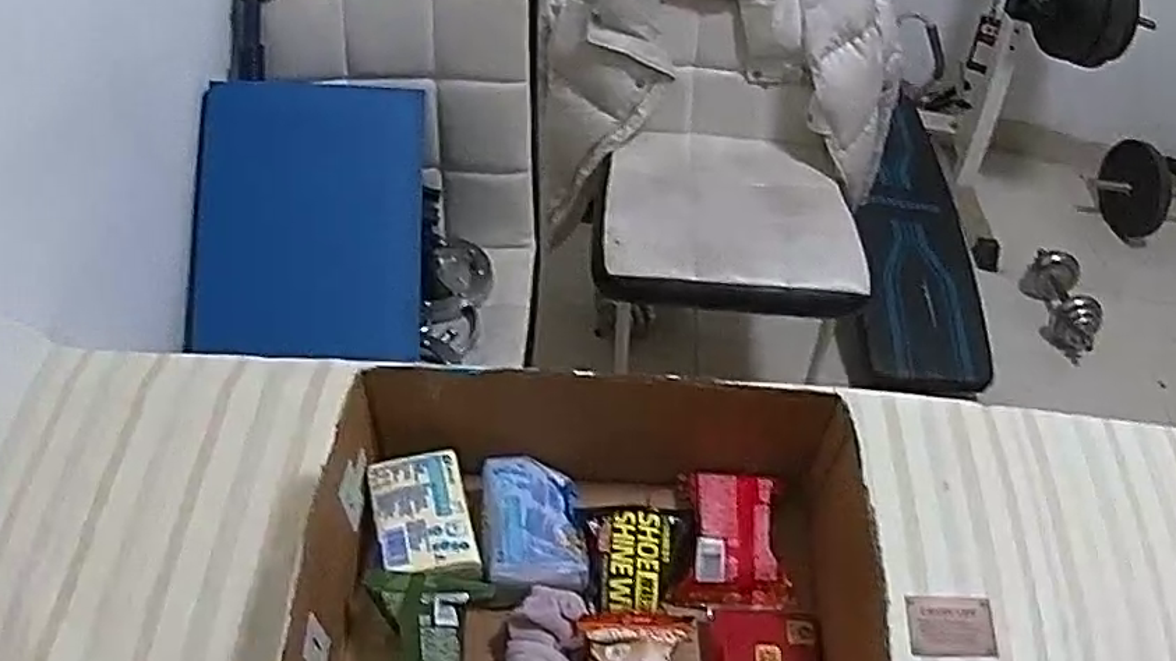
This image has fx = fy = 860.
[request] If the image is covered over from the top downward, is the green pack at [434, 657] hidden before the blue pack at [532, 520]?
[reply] No
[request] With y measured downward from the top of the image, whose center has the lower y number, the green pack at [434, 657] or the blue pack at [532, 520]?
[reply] The blue pack
